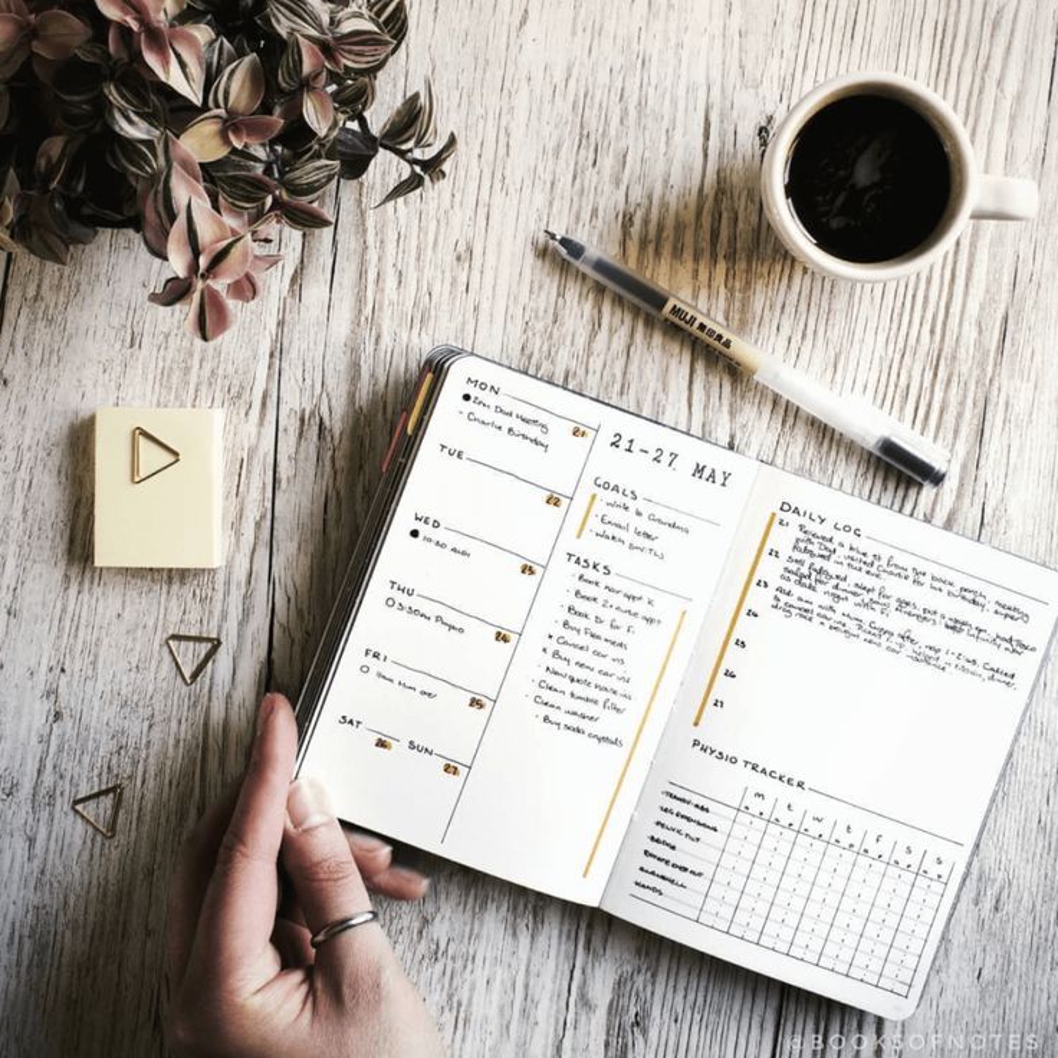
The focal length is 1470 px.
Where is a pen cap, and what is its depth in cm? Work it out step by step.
Location: (903, 446)
Endpoints: (850, 400), (943, 477)
Span in pixels = sqrt((943 - 850)^2 + (477 - 400)^2) = 121 px
Physical span ≈ 3.9 cm
Depth = focal length * physical span / span in pixels = 1470 * 3.9 / 121 = 47.4 cm
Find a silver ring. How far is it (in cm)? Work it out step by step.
Location: (342, 926)
Endpoints: (311, 942), (374, 913)
Span in pixels = sqrt((374 - 311)^2 + (942 - 913)^2) = 69 px
Physical span ≈ 2.1 cm
Depth = focal length * physical span / span in pixels = 1470 * 2.1 / 69 = 44.7 cm
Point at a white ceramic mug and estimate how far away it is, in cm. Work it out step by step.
Location: (962, 180)
Endpoints: (764, 168), (1037, 194)
Span in pixels = sqrt((1037 - 764)^2 + (194 - 168)^2) = 274 px
Physical span ≈ 8.2 cm
Depth = focal length * physical span / span in pixels = 1470 * 8.2 / 274 = 44.0 cm
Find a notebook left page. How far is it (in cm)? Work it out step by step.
Location: (525, 628)
Endpoints: (447, 857), (603, 408)
Span in pixels = sqrt((603 - 447)^2 + (857 - 408)^2) = 475 px
Physical span ≈ 14.9 cm
Depth = focal length * physical span / span in pixels = 1470 * 14.9 / 475 = 46.1 cm
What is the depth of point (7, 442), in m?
0.48
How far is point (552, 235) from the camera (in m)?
0.47
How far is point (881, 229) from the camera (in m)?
0.45
